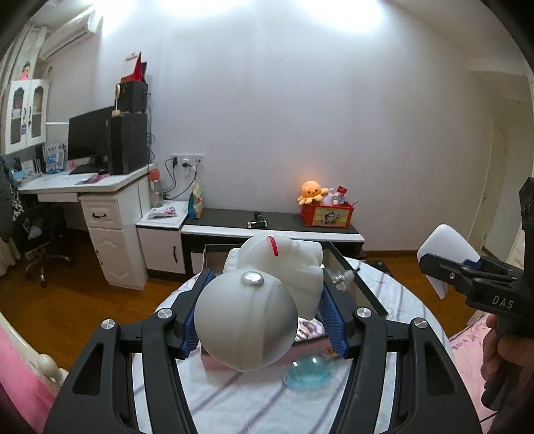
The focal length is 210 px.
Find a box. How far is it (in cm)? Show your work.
Pixel: (336, 216)
Edge pixels: (327, 205), (327, 227)
Apparent span = 227 - 205 = 22 px
True span: about 15.0 cm
Distance from the camera = focal length * true span / apparent span = 210 * 15.0 / 22 = 143.2 cm
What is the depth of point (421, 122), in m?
1.258
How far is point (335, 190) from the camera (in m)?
1.492
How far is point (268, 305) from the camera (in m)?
0.074
